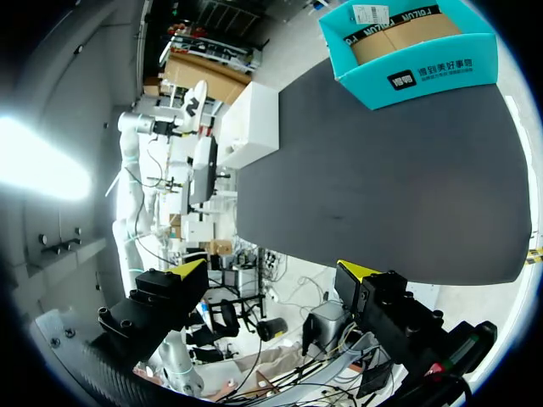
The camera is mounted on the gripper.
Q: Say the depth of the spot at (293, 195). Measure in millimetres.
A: Around 617mm.
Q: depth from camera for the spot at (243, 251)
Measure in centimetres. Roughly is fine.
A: Looks like 235cm.
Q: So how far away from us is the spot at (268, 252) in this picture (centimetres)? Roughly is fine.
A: Its depth is about 203cm.
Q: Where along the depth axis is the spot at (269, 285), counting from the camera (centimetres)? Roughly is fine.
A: 198cm.
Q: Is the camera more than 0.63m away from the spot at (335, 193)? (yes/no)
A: no
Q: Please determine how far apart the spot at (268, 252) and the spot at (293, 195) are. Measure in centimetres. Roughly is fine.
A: That's roughly 155cm.
